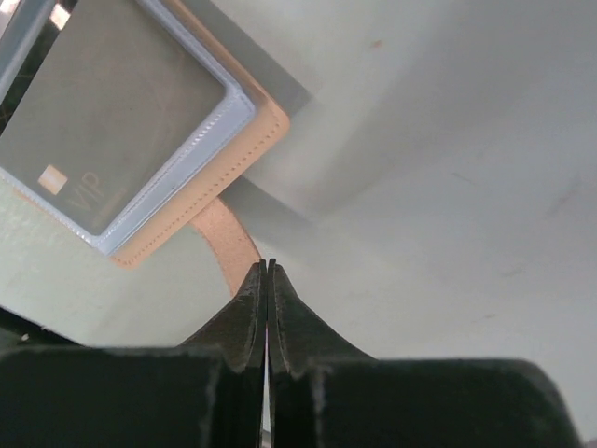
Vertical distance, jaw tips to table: 3.1 cm
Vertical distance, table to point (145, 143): 1.9 cm
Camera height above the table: 14.0 cm
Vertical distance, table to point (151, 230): 2.0 cm
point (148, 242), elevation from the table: 2.0 cm
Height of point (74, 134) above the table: 1.6 cm
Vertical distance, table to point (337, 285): 0.0 cm
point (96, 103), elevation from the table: 1.5 cm
